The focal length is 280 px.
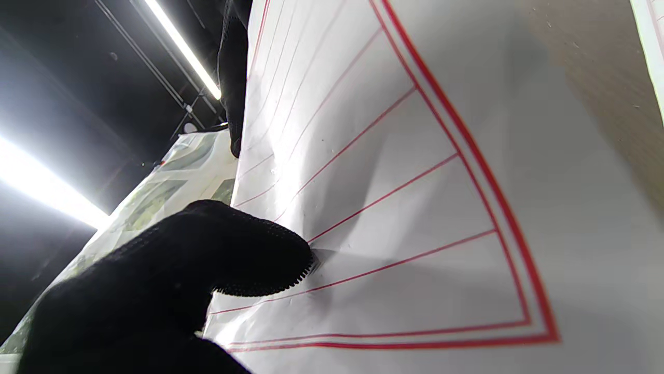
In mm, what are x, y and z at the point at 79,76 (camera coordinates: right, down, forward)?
(-2045, -1024, 2342)

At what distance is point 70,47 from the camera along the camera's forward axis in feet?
7.43

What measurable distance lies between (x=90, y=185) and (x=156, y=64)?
141.5 cm

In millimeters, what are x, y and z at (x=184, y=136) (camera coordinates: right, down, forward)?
(-651, -288, 1324)

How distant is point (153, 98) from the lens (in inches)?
116.62

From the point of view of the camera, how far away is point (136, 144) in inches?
109.85

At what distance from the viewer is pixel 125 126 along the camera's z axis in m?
2.70

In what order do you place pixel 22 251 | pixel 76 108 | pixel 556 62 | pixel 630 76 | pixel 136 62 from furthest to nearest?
pixel 136 62 → pixel 76 108 → pixel 22 251 → pixel 556 62 → pixel 630 76

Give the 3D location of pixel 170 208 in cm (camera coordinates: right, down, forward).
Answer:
(-46.7, 3.0, 86.0)

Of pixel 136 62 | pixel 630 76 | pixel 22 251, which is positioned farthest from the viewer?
pixel 136 62

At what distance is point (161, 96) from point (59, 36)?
0.94 meters

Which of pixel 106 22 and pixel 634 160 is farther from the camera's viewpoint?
pixel 106 22

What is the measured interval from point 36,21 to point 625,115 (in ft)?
10.63

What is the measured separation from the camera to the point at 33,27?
6.669ft

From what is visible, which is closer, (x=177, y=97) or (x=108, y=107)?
(x=108, y=107)

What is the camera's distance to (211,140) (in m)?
1.18

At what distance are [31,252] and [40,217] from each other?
0.836ft

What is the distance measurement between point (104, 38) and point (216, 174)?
2.62 meters

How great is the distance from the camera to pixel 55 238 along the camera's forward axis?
2.14m

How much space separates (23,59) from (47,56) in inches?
6.66

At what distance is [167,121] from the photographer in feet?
10.19

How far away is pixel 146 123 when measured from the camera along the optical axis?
289.7cm

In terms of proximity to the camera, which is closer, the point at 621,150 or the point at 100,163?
the point at 621,150
